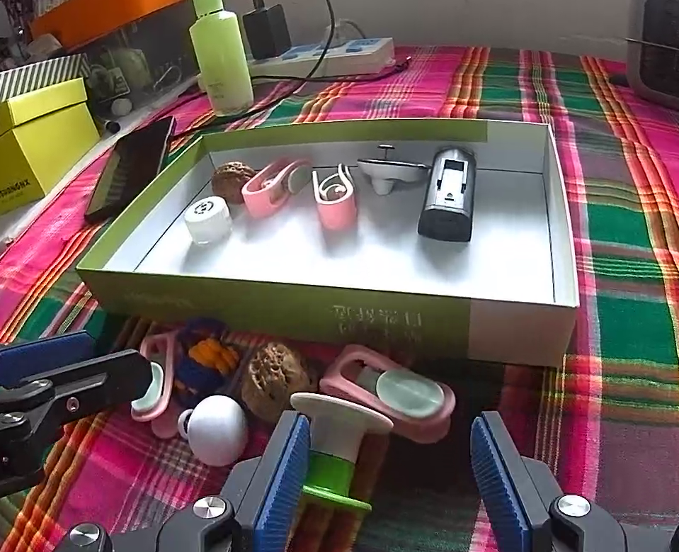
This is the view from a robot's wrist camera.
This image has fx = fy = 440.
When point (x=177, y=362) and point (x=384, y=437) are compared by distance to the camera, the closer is point (x=384, y=437).
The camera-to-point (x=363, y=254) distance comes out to 22.2 centimeters.
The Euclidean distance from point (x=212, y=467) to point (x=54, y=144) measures 48.2 centimeters.
